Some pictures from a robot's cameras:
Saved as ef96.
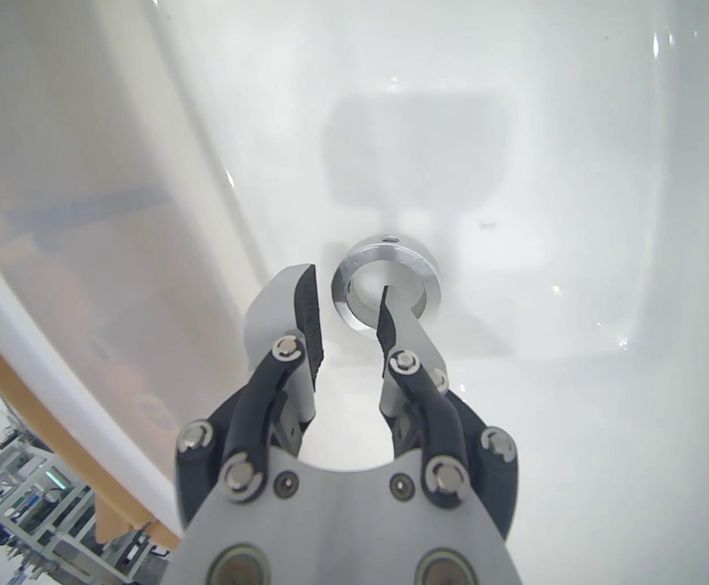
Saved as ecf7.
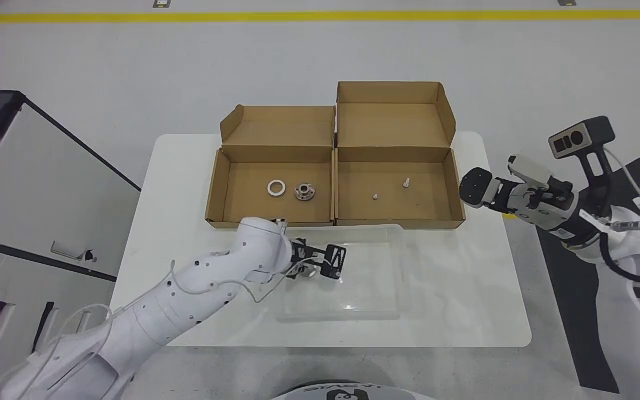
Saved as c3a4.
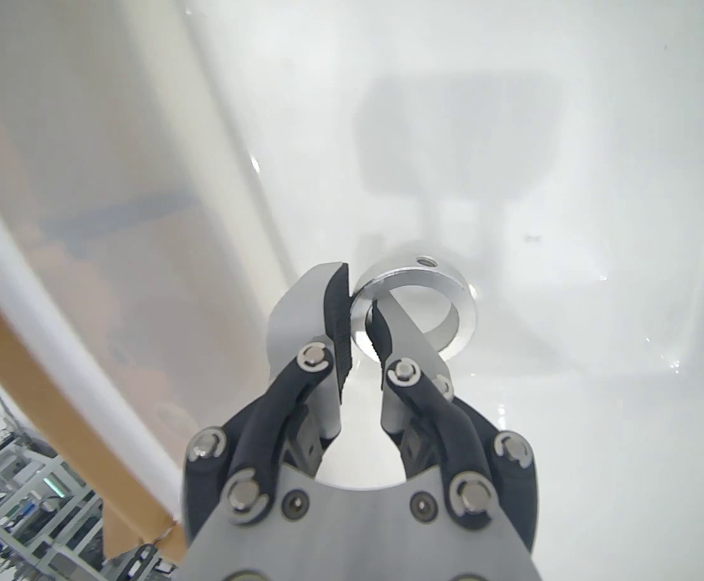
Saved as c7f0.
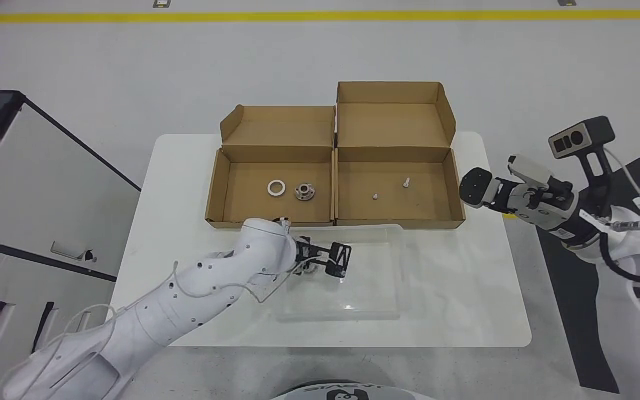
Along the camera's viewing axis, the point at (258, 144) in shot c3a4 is 13.5 cm out.
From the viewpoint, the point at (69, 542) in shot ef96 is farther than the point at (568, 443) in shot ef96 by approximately 186.2 cm.
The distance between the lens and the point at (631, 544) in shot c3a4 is 17.7 cm.
